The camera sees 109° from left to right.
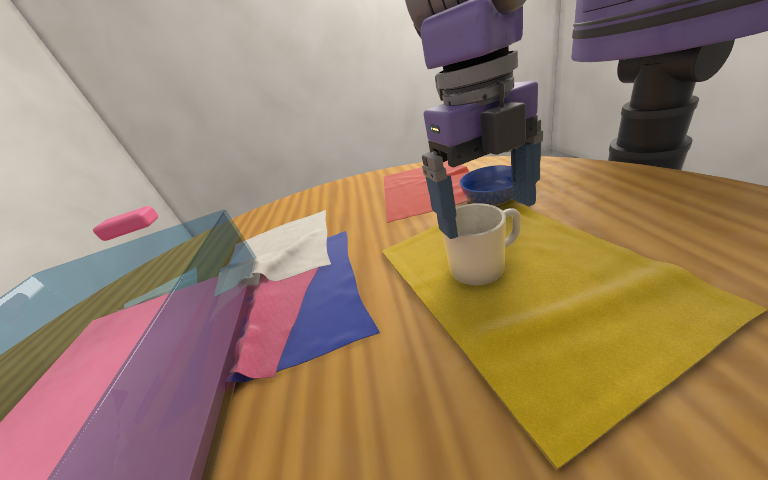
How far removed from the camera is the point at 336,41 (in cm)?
174.3

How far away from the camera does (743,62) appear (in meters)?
1.157

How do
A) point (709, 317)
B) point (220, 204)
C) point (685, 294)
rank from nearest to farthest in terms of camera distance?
point (709, 317)
point (685, 294)
point (220, 204)

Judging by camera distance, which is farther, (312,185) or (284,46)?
(312,185)

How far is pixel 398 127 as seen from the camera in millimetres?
2074

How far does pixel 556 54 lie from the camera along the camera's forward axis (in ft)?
6.661

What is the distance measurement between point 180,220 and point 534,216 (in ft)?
8.022

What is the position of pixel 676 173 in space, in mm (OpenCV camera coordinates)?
(505, -115, 477)

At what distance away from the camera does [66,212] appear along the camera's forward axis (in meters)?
1.334

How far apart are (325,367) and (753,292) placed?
0.459 metres

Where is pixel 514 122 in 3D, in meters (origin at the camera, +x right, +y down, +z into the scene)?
(0.112, -0.101, 0.236)

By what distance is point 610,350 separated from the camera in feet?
0.869

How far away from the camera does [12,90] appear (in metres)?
1.278

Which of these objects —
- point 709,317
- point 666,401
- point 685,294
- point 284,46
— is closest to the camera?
point 666,401

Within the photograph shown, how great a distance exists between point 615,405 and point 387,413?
0.645ft

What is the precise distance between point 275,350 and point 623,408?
0.375 m

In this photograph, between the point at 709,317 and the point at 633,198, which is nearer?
the point at 709,317

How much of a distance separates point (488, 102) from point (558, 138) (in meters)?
2.551

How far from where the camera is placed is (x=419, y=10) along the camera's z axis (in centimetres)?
22.6

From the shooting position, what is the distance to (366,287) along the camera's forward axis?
437mm

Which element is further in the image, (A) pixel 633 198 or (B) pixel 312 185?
(B) pixel 312 185

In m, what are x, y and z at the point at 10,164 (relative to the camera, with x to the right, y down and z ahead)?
(-1.592, -0.322, 1.177)

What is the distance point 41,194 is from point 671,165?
7.503 ft
